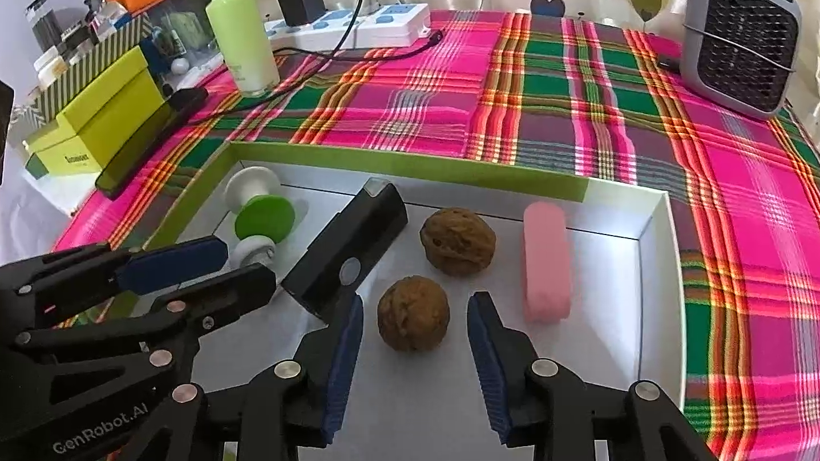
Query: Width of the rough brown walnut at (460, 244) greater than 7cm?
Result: No
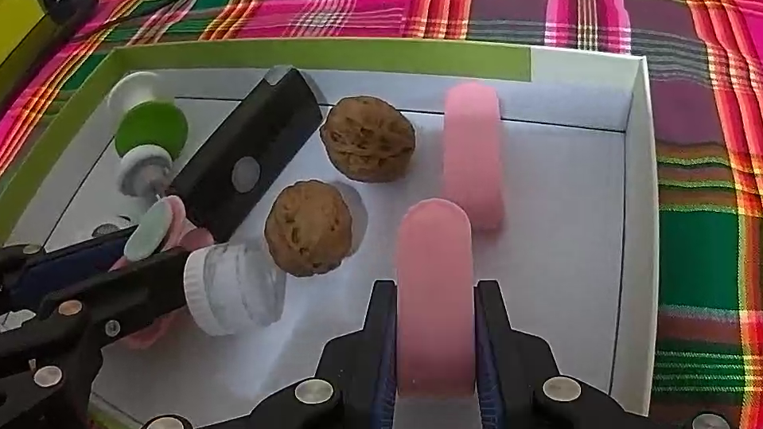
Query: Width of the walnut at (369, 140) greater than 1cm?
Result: Yes
